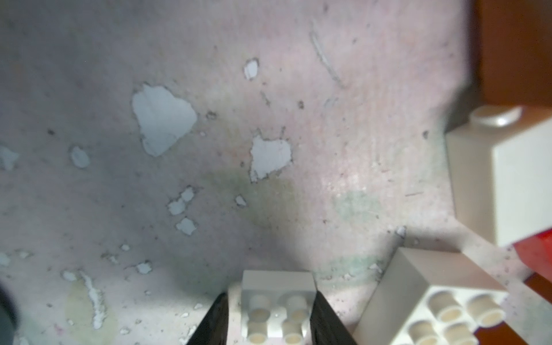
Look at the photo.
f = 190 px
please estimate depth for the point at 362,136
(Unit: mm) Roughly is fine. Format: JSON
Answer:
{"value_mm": 64}
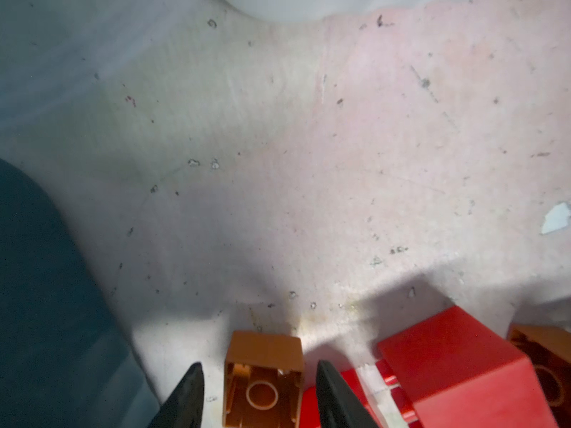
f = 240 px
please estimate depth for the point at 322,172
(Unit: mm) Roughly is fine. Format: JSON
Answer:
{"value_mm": 102}
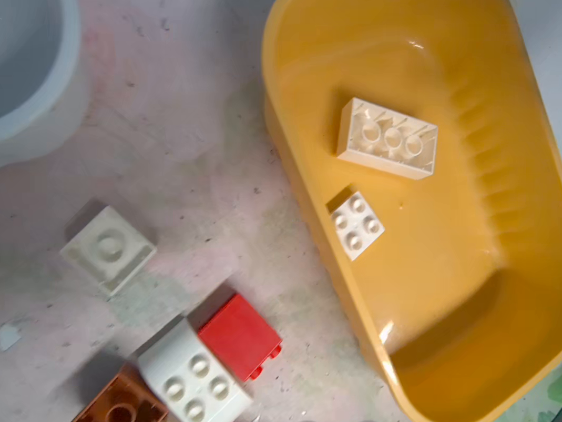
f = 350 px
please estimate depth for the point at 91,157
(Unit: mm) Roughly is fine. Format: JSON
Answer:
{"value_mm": 216}
